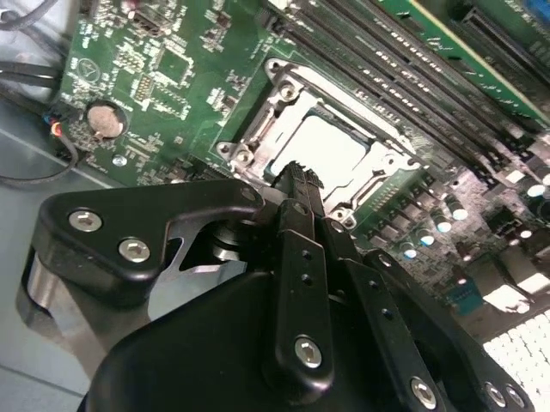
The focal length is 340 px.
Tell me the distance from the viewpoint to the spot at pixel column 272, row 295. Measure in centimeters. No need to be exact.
8cm
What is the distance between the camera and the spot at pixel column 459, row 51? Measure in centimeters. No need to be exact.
14cm
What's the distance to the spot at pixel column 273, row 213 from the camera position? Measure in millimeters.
119mm
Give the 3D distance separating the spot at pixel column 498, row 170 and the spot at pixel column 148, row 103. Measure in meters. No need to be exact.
0.19m
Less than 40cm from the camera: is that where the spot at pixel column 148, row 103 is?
Yes
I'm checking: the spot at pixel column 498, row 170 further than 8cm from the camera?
Yes
